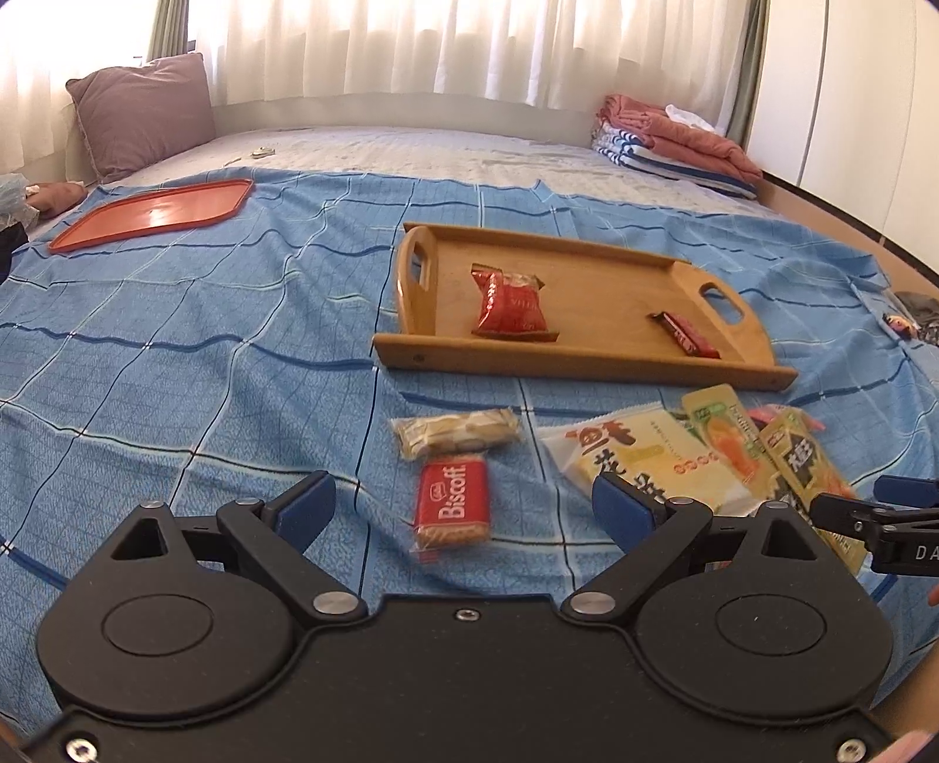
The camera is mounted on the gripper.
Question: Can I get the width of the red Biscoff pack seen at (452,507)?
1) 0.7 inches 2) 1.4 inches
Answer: 2) 1.4 inches

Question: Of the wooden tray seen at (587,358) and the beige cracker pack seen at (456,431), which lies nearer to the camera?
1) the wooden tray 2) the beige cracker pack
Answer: 2) the beige cracker pack

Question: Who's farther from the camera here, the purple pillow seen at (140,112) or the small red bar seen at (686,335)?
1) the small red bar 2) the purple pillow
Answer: 2) the purple pillow

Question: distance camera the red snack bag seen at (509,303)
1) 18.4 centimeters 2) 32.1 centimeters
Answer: 2) 32.1 centimeters

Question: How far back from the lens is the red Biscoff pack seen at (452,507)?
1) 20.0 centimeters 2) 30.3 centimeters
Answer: 1) 20.0 centimeters

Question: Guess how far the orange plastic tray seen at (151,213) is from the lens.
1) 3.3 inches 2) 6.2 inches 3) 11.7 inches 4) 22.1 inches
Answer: 4) 22.1 inches

